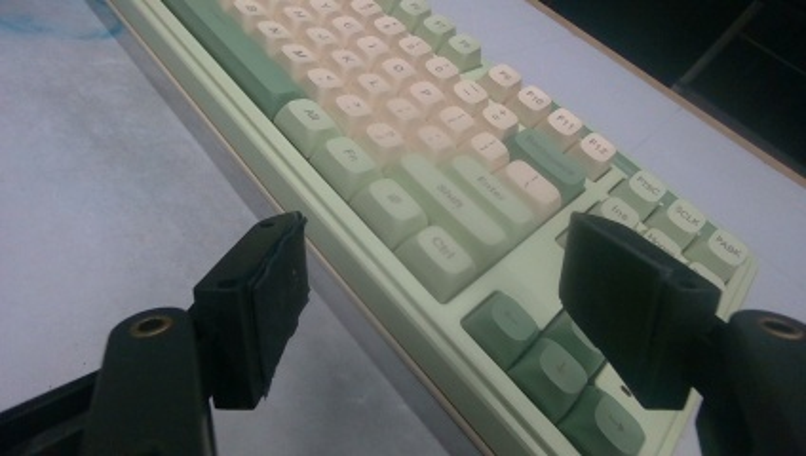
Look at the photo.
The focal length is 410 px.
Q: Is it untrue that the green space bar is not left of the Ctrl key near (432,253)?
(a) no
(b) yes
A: (b) yes
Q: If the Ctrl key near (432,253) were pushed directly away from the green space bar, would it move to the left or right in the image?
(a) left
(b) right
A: (b) right
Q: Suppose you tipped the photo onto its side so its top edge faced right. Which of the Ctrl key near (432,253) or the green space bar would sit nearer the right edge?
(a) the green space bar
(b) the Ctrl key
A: (a) the green space bar
